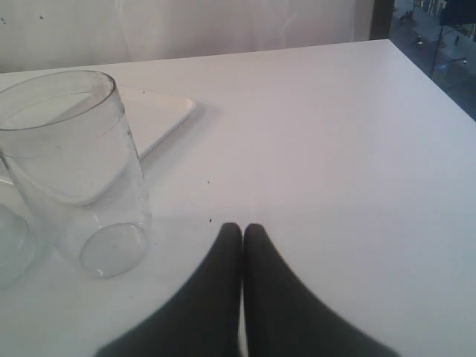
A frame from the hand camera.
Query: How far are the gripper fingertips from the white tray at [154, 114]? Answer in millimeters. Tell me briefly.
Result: 437mm, roughly.
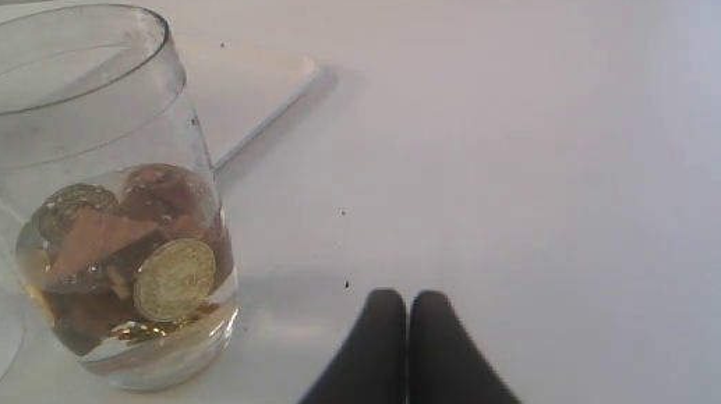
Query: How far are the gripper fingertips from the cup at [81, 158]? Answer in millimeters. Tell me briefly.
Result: 150mm, roughly.
